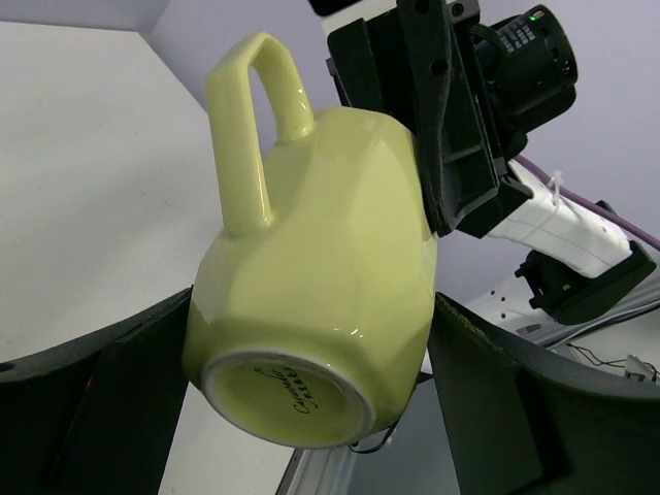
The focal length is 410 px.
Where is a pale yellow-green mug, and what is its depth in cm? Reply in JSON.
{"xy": [315, 288], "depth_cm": 9.7}
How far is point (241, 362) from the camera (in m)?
0.098
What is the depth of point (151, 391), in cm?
10.6
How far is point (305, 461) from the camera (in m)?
0.540
